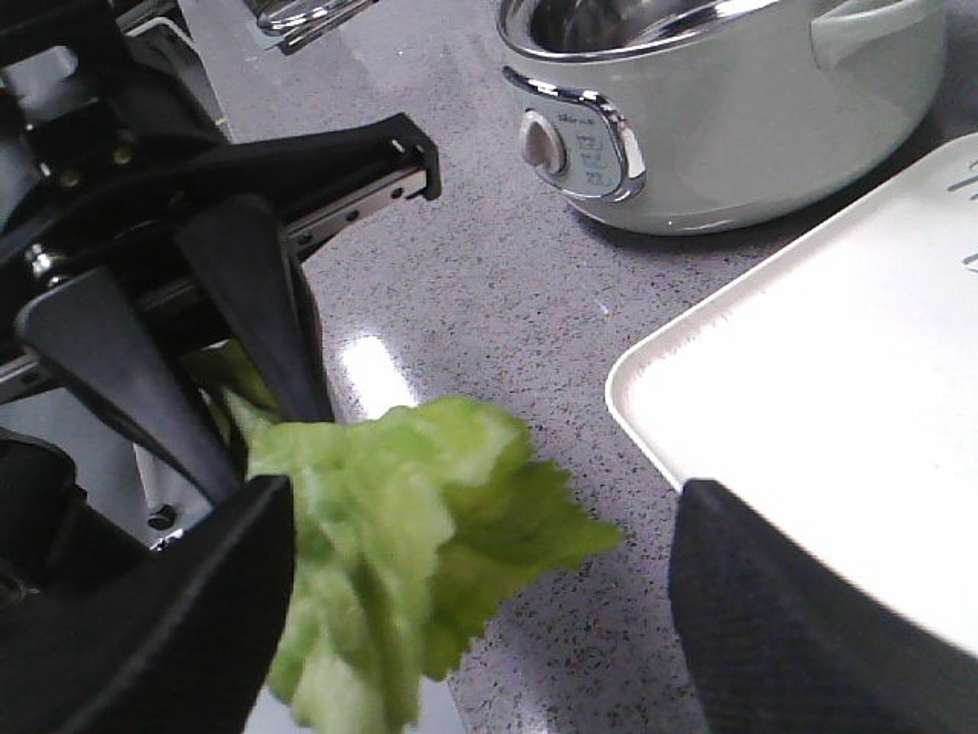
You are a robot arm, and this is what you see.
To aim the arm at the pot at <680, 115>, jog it 98 millimetres right and 41 millimetres up.
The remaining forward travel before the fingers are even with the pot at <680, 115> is 293 millimetres.
